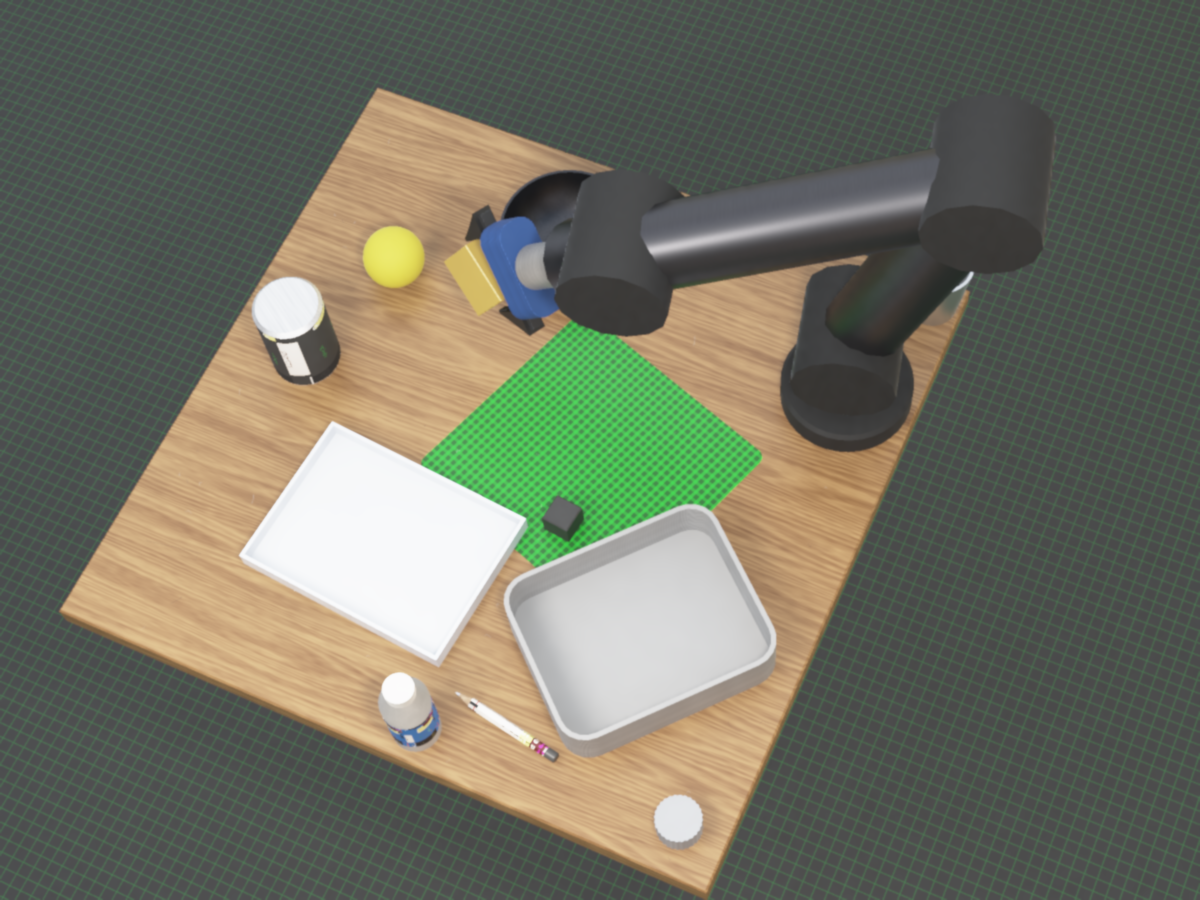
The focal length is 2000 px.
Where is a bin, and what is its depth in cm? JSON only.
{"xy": [640, 630], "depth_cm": 199.0}
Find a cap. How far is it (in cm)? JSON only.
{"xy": [678, 822], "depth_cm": 187.6}
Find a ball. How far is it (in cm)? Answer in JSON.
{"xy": [393, 257], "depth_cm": 213.9}
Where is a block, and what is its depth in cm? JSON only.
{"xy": [563, 518], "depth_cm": 202.1}
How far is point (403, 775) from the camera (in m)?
2.906
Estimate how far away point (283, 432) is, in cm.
212.3
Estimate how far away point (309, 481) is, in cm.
209.1
